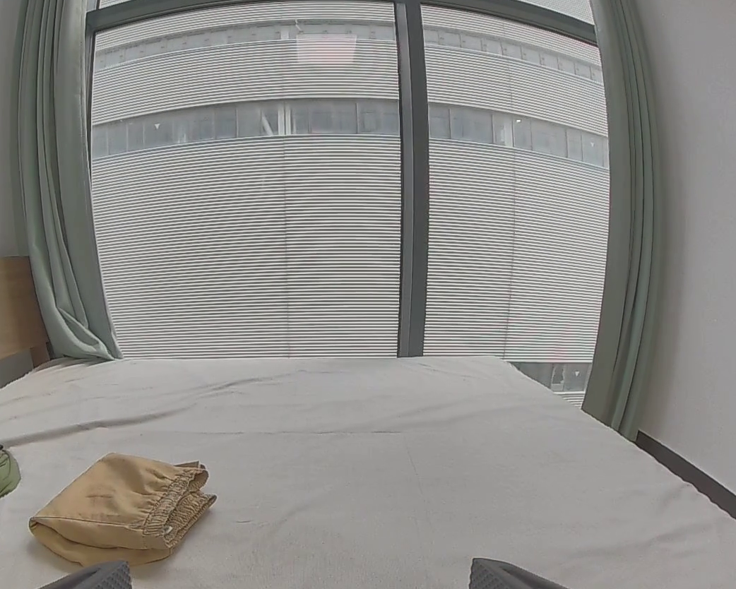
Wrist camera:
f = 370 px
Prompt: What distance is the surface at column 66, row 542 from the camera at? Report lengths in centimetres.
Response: Around 30.8 cm

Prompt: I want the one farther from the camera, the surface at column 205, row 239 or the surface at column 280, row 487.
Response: The surface at column 205, row 239

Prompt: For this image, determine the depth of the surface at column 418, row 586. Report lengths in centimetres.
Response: Around 34.8 cm

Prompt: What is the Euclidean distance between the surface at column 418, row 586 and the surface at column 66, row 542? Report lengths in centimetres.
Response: Around 47.5 cm

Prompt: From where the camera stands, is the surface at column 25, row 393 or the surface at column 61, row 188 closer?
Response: The surface at column 25, row 393

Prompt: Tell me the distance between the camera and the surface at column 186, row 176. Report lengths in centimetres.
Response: Around 139.1 cm

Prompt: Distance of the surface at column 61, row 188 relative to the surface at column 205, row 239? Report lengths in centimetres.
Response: Around 63.9 cm

